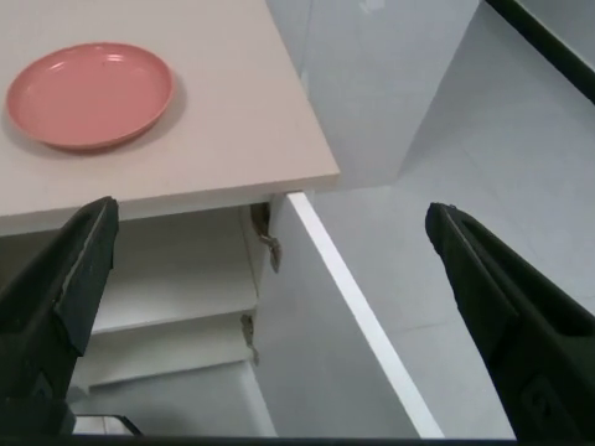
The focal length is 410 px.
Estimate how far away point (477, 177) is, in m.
1.450
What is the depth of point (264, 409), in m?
0.965
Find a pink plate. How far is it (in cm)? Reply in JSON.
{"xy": [88, 97], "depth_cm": 45.6}
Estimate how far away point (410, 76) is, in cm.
111.7
